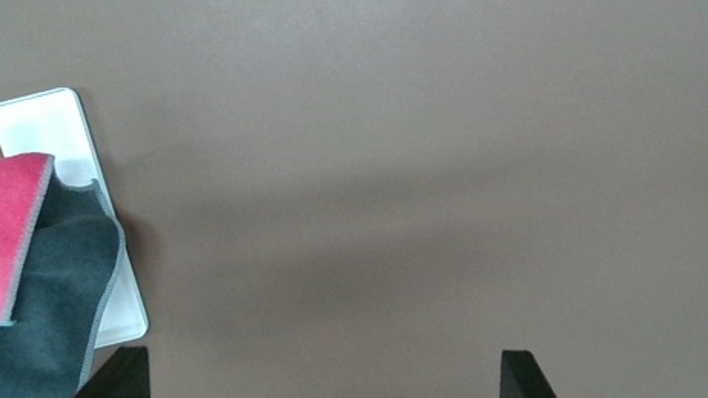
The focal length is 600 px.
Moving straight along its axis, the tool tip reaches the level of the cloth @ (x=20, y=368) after 26.2 centimetres.
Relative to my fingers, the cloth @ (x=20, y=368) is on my left.
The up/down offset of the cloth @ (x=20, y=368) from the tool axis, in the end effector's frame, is 13.4 centimetres down.
